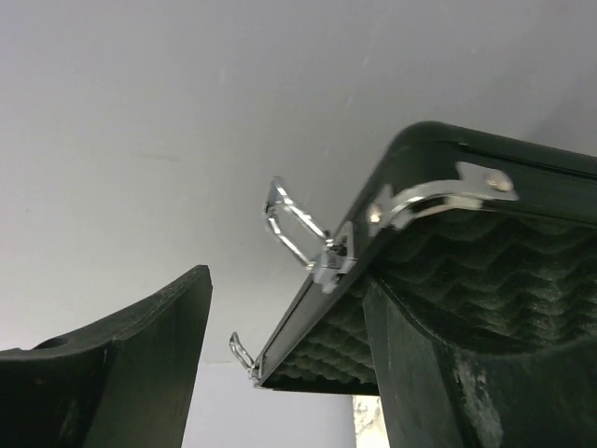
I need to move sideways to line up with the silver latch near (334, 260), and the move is 17 mm right.
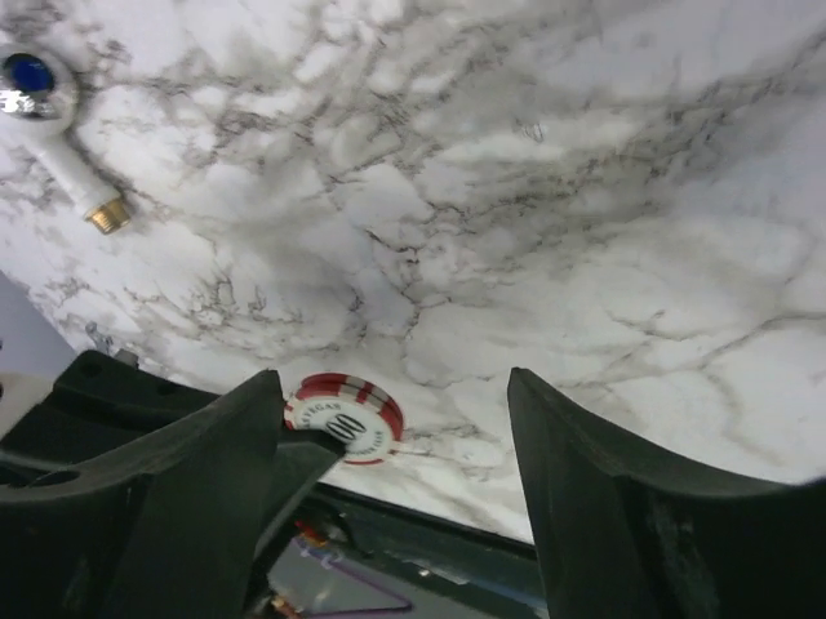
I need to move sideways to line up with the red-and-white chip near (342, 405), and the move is 17 mm left.
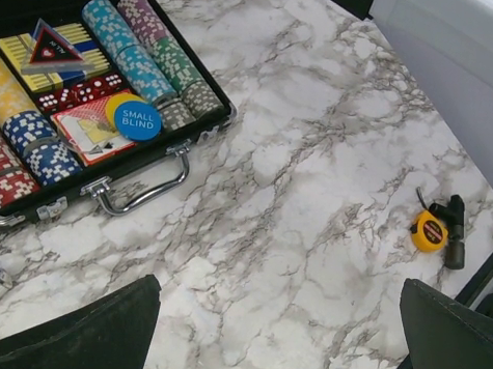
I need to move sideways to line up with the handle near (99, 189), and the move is 198 mm left.
